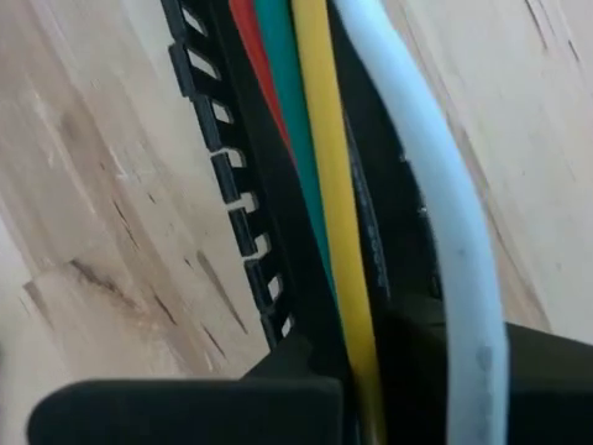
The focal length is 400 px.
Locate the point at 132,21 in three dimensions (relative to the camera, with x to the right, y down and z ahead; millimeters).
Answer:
(-58, -71, 143)

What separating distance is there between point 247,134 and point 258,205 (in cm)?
2.5

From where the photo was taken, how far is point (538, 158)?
0.13 metres

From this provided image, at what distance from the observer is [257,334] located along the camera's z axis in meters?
0.15

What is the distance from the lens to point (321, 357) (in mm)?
63

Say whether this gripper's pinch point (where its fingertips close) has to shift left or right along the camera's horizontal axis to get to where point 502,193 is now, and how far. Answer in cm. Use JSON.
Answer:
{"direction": "right", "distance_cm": 5.8}

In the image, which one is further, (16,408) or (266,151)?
(16,408)

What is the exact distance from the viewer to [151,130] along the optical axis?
0.15 m

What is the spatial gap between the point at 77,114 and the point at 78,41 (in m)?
0.03

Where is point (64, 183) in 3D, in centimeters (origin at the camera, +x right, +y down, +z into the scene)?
(-8.8, -1.5, 15.4)

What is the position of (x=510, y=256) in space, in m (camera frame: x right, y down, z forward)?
(0.076, 0.012, 0.139)

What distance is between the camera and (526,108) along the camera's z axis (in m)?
0.13

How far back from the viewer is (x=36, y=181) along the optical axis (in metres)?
0.15

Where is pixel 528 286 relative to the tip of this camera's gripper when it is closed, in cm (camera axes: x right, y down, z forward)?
(6.9, 0.4, 3.1)

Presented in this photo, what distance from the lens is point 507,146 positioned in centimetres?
13.5

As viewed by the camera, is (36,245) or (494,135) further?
(36,245)

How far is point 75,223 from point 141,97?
0.179 ft

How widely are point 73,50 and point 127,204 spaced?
5.9cm

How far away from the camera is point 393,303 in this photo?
0.09 meters

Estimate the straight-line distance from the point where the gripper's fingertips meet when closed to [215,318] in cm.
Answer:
6.7

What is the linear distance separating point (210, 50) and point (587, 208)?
5.52 inches

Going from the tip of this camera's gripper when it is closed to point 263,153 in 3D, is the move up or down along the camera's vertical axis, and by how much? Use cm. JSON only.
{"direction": "up", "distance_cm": 4.3}

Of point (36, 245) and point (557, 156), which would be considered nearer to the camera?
point (557, 156)

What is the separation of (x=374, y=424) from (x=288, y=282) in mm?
74

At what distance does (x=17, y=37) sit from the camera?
0.15 m
